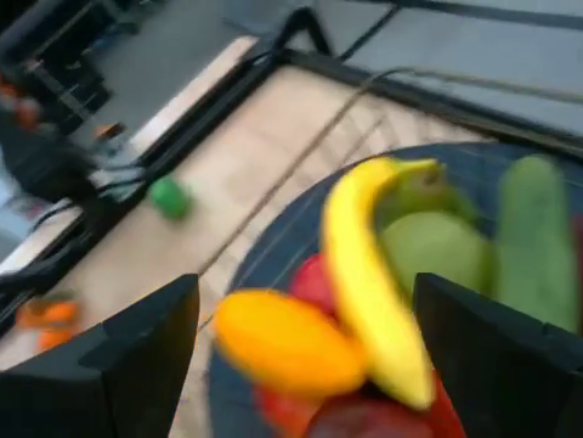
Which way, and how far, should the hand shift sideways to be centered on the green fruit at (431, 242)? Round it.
Roughly 3in to the right for the green fruit at (431, 242).
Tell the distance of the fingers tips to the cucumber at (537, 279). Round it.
Close to 6in.
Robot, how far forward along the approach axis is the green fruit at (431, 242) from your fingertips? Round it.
4in more.
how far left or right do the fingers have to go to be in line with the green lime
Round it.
Probably 5in to the left.
